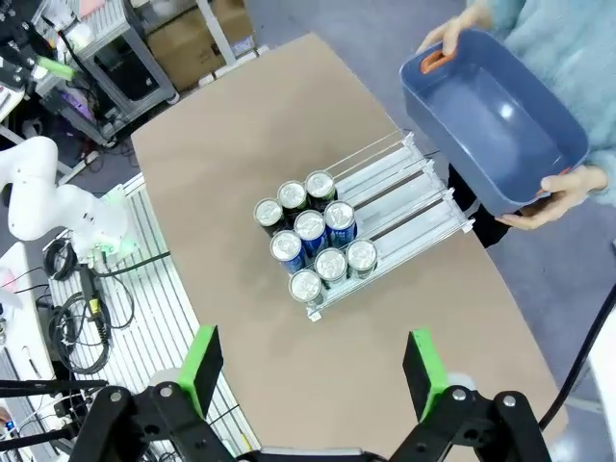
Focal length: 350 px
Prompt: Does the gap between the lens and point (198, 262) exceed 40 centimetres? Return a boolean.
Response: True

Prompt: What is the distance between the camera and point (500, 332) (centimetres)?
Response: Maybe 61.5 centimetres.

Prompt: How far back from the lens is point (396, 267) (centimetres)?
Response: Roughly 67.5 centimetres from the viewpoint.

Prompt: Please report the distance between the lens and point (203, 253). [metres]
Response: About 0.743 metres from the camera.

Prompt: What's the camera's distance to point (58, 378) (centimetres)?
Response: Somewhere near 84.5 centimetres.

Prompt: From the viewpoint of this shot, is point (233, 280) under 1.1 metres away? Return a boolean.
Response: True

